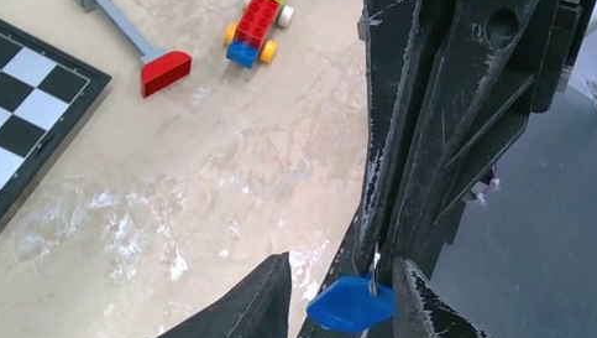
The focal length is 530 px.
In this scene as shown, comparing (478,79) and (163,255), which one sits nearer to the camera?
(478,79)

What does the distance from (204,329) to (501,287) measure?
61.4cm

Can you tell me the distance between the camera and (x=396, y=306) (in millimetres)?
144

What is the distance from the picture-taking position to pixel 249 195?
0.608 metres

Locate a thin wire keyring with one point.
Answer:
(373, 268)

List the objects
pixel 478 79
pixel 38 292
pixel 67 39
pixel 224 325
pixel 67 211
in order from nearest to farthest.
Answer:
pixel 224 325, pixel 478 79, pixel 38 292, pixel 67 211, pixel 67 39

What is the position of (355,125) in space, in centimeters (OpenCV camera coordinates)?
(7.5, -5.6, 68.4)

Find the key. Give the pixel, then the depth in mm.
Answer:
(349,305), 162 mm

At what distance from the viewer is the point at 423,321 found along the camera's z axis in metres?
0.094

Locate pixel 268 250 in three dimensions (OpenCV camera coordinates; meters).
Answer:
(-0.030, 0.089, 0.587)

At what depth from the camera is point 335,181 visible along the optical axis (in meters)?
0.644

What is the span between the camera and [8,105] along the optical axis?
560mm

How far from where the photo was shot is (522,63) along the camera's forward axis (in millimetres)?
156

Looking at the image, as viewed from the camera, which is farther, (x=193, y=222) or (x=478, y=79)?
(x=193, y=222)

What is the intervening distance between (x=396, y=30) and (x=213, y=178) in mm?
484

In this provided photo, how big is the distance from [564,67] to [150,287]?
46.7 centimetres

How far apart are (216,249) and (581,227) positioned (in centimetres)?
50.1

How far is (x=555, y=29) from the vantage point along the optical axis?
14.7cm

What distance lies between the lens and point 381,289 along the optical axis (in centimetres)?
15.4
